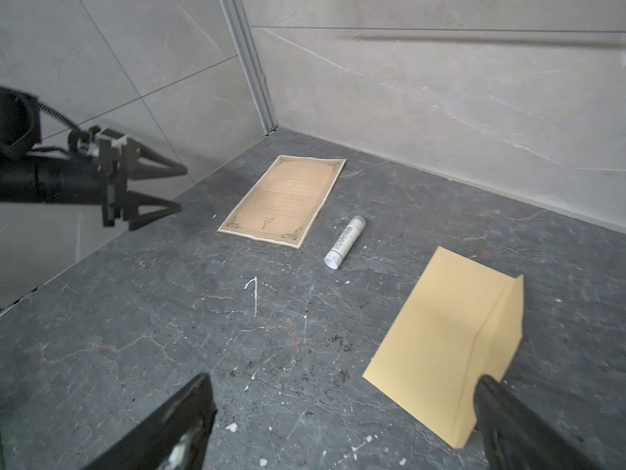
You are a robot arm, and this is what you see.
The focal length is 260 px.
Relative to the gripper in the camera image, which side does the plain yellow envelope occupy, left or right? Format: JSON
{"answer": "right"}

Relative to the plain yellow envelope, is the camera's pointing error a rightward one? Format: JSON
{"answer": "no"}

